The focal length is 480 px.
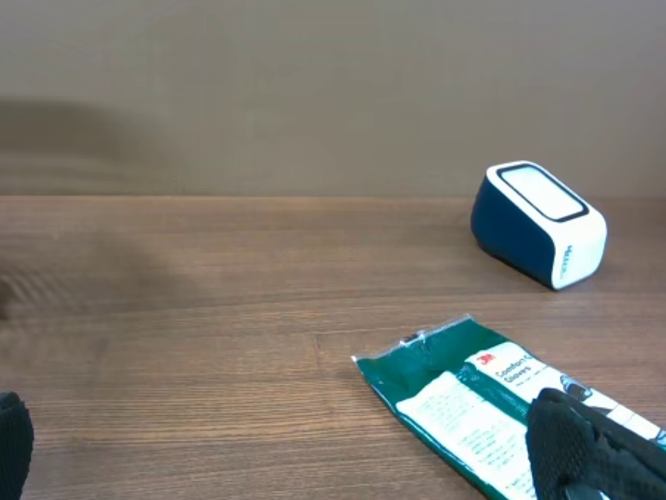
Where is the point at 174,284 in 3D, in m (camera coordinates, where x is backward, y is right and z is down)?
(-0.425, -0.146, 0.032)

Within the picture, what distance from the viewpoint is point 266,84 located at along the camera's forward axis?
556 millimetres

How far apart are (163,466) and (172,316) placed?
142mm

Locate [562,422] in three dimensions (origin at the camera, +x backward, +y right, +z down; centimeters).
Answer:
(-8.2, 3.7, 2.8)

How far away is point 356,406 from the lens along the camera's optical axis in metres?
0.326

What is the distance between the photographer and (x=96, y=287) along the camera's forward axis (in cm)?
40.7

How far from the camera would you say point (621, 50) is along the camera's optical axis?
0.621m

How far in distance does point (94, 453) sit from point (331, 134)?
450 millimetres

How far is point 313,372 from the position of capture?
1.147 ft

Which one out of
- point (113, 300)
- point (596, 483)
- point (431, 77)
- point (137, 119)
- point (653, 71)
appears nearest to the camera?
point (596, 483)

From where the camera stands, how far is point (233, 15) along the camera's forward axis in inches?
20.15

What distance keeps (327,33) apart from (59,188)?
378mm

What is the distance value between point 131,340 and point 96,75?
1.087 feet

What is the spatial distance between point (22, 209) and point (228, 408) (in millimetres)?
393

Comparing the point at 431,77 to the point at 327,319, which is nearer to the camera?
the point at 327,319

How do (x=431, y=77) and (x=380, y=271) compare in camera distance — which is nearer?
(x=380, y=271)

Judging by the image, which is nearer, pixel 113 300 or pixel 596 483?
pixel 596 483

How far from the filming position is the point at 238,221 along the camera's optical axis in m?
0.549

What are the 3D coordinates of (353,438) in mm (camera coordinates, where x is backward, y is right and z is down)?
(-302, 12, 118)

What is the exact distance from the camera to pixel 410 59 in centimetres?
57.5

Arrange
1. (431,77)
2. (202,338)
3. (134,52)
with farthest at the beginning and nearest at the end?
(431,77), (134,52), (202,338)

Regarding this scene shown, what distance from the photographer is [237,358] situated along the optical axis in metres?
0.352

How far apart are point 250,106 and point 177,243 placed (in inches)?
7.59
